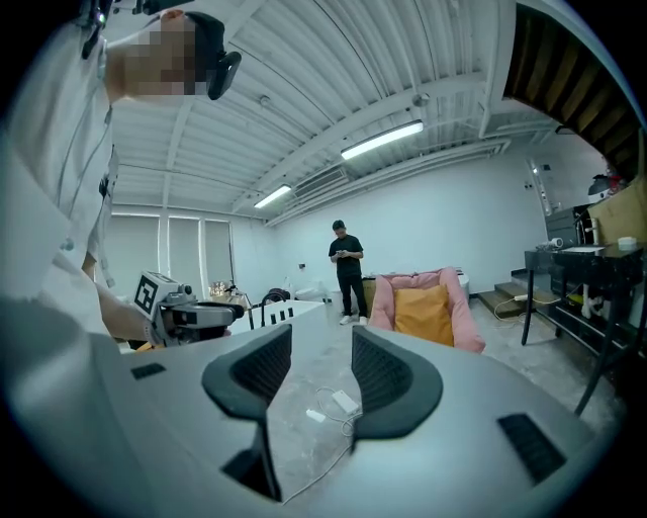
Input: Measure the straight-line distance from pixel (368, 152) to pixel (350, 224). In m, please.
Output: Around 1.586m.
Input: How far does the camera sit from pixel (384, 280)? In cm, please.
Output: Somewhere near 121.0cm.
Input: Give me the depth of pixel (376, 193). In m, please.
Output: I'd say 3.119m.
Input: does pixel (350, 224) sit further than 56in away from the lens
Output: yes
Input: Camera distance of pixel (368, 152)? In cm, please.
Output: The depth is 241.6cm.
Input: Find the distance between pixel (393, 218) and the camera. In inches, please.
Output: I'd say 114.9in.
